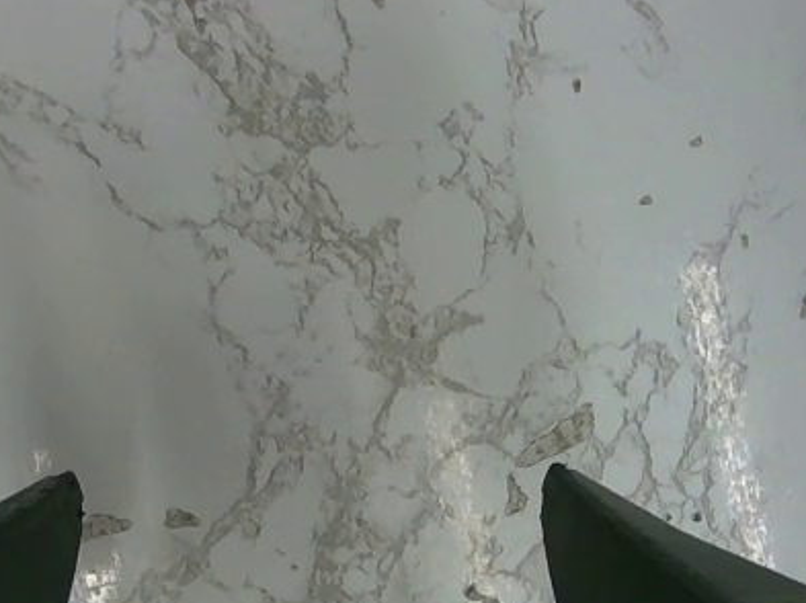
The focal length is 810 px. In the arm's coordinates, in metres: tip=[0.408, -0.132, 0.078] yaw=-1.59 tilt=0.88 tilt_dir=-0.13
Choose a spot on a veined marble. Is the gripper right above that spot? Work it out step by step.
Veined marble: at (298, 218)
Where the gripper would land: (278, 460)
Gap right in the picture ≈ 0.005 m
Gap up in the picture ≈ 0.063 m
Picture right, in the arm's axes = (cos(yaw), sin(yaw)) = (cos(-1.59), sin(-1.59)) = (-0.019, -1.000)
Picture up, in the arm's axes = (-sin(yaw), cos(yaw)) = (1.000, -0.019)
Move = gap right * picture right + gap up * picture up = 0.005 * (-0.019, -1.000) + 0.063 * (1.000, -0.019) = (0.063, -0.006) m
New position = tip + move = (0.408, -0.132) + (0.063, -0.006) = (0.471, -0.138) m
Length of the move = sqrt(0.063^2 + (-0.006)^2) = 0.063 m
Lined up (within 0.02 m)? 0.063 >= 0.02, so no
